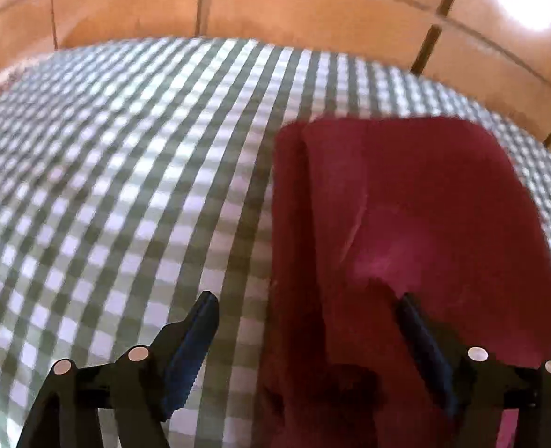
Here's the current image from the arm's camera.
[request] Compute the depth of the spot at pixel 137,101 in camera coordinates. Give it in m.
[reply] 0.277 m.
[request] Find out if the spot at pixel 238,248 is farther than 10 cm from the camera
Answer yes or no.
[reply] Yes.
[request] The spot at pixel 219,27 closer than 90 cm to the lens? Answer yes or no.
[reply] Yes.
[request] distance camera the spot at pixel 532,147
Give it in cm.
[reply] 35.0 cm.
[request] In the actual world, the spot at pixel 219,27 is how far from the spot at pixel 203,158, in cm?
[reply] 30.8 cm.
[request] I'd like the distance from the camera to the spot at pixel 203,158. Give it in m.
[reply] 0.243 m.
